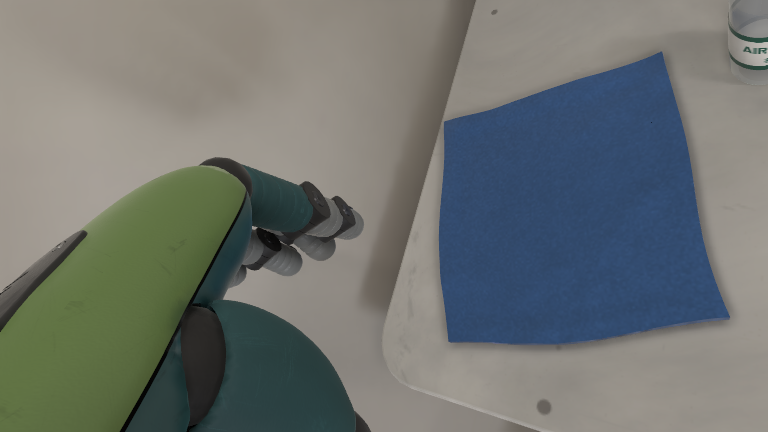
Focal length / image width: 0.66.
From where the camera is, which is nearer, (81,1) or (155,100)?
(81,1)

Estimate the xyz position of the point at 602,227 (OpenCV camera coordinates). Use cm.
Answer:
(15.1, 0.8, 35.2)

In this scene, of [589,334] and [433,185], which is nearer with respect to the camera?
[589,334]

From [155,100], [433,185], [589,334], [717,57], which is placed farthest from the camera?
[433,185]

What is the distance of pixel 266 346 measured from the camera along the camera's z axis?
0.319ft

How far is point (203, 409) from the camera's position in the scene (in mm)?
92

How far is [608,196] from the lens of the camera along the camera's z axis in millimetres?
358

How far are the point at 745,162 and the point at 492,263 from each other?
174 mm

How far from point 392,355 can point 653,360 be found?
7.31 inches

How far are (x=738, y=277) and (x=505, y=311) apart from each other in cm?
14.2

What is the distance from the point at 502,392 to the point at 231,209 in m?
0.286

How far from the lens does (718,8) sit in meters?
0.370

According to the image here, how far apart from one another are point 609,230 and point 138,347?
33.0cm

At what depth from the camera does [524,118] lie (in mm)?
419

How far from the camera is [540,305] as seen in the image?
1.163 ft

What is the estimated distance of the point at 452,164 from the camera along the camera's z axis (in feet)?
1.439

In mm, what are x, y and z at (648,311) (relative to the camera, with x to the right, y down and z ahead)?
(164, 59, 316)

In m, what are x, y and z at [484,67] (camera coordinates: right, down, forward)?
(0.092, -0.136, 0.467)

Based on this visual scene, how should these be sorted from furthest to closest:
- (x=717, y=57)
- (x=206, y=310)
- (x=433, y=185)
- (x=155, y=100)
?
(x=433, y=185) > (x=717, y=57) > (x=155, y=100) > (x=206, y=310)

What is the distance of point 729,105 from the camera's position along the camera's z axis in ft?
1.118

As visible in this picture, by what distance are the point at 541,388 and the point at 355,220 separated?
0.203 metres

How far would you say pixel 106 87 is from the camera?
0.271 meters
